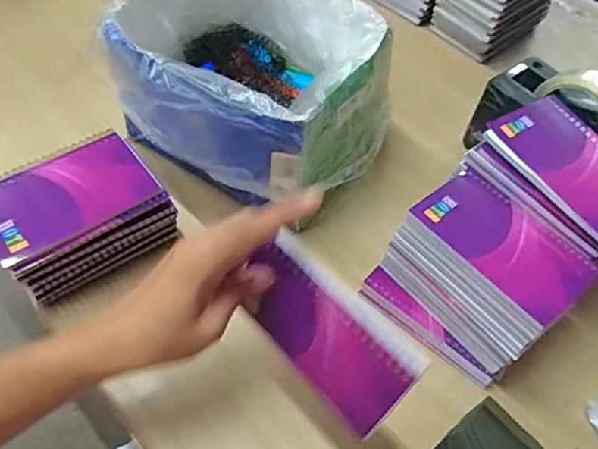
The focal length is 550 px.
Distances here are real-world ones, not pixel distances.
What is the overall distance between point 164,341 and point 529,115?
0.352 m

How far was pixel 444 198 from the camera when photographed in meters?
0.448

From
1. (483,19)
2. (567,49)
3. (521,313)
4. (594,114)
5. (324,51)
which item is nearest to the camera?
(521,313)

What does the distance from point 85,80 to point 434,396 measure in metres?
0.502

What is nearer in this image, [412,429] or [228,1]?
[412,429]

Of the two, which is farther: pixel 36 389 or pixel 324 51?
pixel 324 51

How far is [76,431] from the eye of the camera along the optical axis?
119.8 cm

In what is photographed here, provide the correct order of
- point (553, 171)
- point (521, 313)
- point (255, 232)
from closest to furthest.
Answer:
point (255, 232) < point (521, 313) < point (553, 171)

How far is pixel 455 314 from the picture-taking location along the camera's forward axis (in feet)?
1.469

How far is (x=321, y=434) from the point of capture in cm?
42.5

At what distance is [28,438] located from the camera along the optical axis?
1.179m

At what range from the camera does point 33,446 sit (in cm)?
117.3

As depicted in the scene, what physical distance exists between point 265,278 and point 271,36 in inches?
13.84

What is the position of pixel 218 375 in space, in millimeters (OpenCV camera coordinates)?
(-64, 121, 443)

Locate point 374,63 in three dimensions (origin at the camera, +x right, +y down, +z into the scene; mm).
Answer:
(64, -138, 470)

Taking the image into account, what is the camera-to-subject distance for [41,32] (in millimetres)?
716

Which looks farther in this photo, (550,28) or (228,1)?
(550,28)

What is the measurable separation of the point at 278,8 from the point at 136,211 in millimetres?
268

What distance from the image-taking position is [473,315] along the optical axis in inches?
17.15

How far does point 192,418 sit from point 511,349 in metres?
0.248

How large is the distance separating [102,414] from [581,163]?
45.48 inches

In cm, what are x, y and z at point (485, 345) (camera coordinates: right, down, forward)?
(14.6, 9.4, 43.3)

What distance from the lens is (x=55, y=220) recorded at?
486 millimetres
